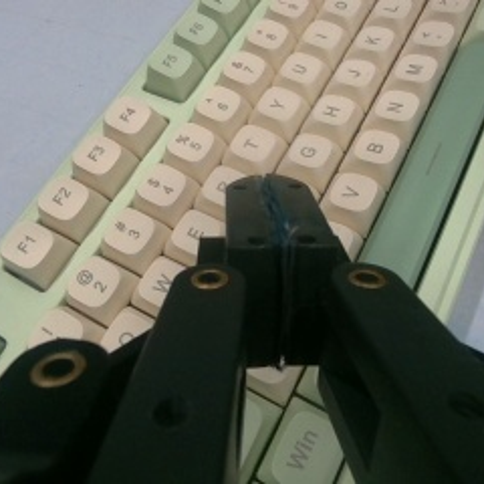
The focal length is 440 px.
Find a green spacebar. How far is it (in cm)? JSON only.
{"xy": [402, 236], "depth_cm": 12.9}
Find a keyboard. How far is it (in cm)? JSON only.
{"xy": [359, 95], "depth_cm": 15.4}
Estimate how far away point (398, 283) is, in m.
0.078
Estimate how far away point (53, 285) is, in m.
0.141
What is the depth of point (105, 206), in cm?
15.0
